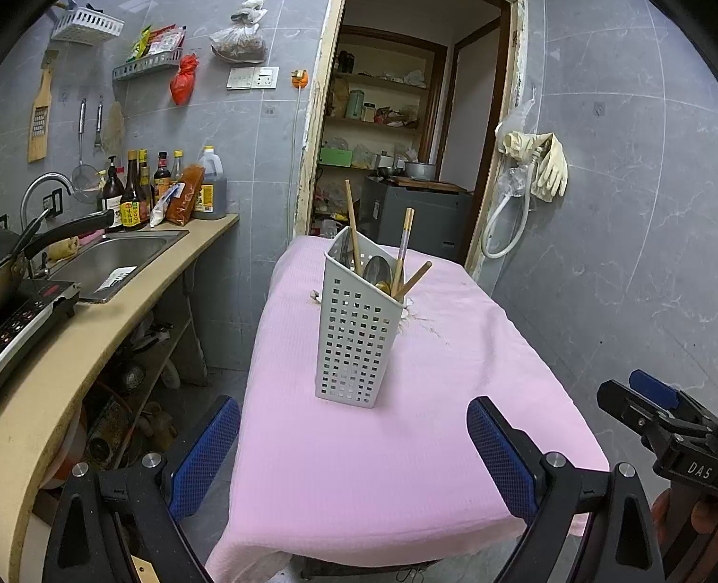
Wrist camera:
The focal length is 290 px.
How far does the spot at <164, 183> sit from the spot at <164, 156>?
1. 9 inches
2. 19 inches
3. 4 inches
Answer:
3.
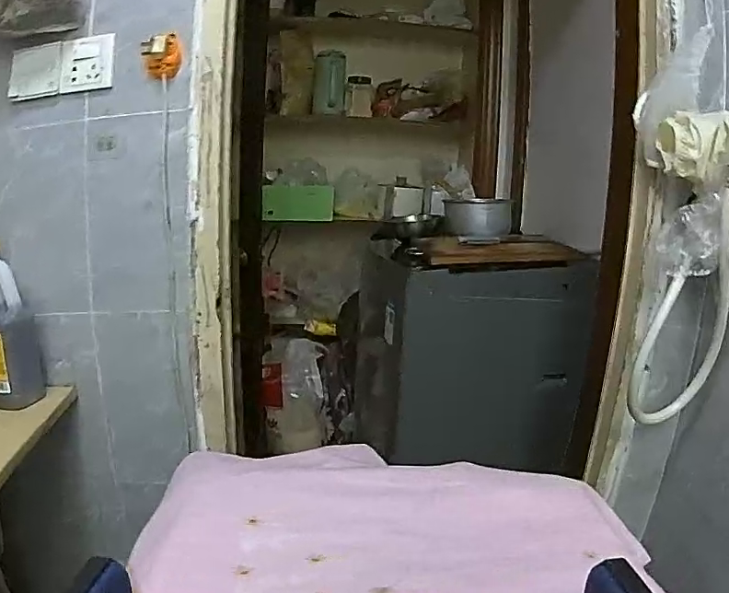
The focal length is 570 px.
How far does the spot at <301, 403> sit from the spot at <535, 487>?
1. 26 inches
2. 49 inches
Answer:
2.
